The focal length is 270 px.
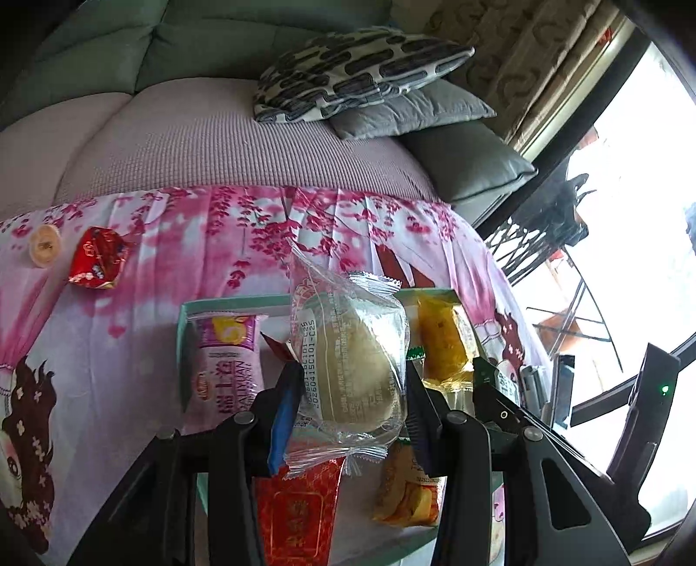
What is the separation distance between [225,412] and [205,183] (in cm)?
29.0

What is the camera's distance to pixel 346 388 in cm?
10.5

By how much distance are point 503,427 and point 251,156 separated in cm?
43.1

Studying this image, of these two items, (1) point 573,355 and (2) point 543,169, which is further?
(2) point 543,169

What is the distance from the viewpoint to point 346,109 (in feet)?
1.39

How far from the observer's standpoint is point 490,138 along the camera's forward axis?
511 mm

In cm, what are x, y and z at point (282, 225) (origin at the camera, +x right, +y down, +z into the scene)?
(-7.3, -8.5, 29.3)

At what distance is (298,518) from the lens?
0.414ft

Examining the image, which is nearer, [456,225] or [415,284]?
[415,284]

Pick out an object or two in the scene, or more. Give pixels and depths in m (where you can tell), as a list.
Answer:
- pink printed cloth [182,243]: 0.228 m
- clear-wrapped pale round pastry [355,374]
- purple packet [229,365]: 0.152 m
- green-rimmed box [226,302]: 0.193 m
- red packet [296,513]: 0.127 m
- small round cookie [45,245]

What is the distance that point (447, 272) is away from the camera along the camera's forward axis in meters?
0.37

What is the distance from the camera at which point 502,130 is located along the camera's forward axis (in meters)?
0.59

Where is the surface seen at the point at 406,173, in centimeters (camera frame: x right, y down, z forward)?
(12.4, -26.2, 50.2)

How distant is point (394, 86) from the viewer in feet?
1.23

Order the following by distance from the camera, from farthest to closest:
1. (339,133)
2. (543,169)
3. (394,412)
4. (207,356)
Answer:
(543,169) → (339,133) → (207,356) → (394,412)

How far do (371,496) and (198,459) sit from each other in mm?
173

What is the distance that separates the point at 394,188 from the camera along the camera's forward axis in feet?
1.47

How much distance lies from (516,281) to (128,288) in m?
1.54
